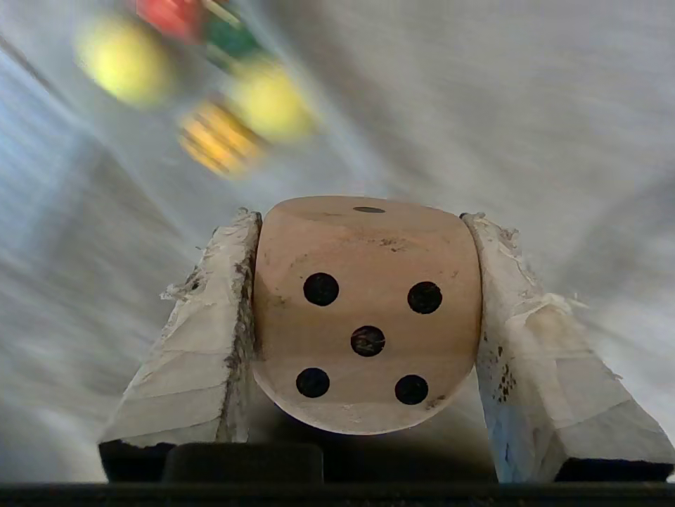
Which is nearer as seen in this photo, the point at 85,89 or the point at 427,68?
the point at 427,68

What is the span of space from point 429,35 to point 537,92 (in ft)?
0.325

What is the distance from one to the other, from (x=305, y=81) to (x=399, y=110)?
8.8 centimetres

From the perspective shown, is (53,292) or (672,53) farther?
(53,292)

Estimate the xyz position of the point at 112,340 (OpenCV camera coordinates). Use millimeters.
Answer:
(-335, 129, 652)

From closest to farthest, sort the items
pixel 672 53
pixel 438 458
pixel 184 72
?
1. pixel 672 53
2. pixel 184 72
3. pixel 438 458

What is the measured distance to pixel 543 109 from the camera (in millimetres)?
377

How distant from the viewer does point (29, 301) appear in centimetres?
65.4

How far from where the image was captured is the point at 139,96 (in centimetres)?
39.6

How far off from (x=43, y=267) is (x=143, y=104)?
1.032 ft

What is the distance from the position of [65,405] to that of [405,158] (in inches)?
29.13

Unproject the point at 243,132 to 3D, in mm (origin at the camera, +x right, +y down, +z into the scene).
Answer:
(-84, -106, 394)

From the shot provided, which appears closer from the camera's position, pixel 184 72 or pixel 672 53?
pixel 672 53

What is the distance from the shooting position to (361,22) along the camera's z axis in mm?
374

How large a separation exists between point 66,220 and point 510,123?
1.719ft

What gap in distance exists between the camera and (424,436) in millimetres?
591

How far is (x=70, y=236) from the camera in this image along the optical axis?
570 mm

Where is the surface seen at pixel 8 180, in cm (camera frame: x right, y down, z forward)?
(-41.4, -9.1, 54.5)

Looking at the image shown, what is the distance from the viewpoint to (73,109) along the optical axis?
0.476 m

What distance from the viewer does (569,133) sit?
382 mm

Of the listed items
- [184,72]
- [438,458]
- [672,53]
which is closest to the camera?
[672,53]

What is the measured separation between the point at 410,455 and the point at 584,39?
0.521 meters

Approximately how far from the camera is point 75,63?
44.8 centimetres
